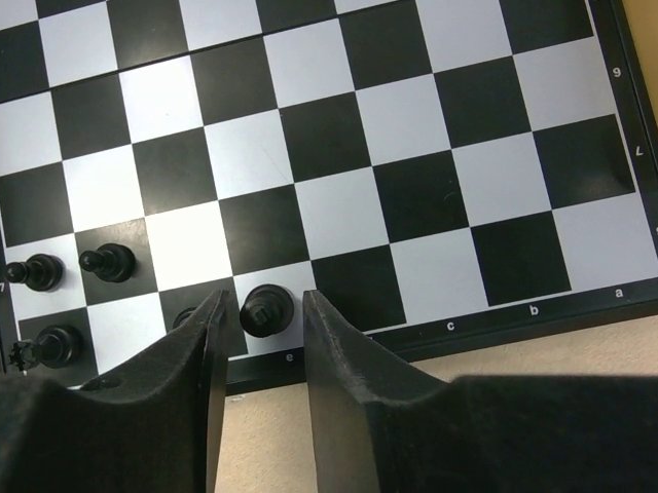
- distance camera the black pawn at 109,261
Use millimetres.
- 175 millimetres.
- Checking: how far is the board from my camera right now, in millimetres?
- 177 millimetres.
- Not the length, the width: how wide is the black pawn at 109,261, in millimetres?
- 15 millimetres.
